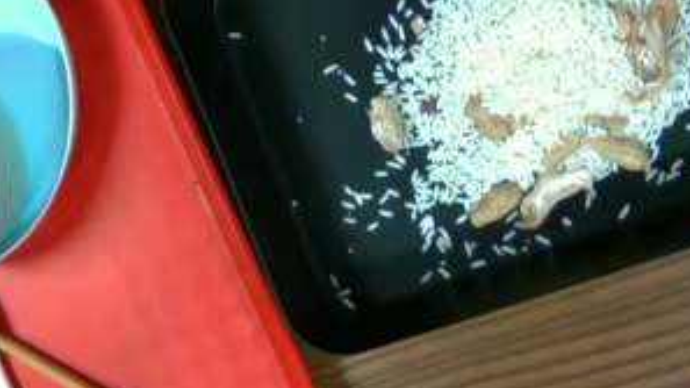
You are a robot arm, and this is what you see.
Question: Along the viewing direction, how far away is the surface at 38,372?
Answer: 38.5 cm

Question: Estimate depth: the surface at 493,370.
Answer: 35.1 cm

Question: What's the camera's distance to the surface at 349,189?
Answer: 34.7 cm

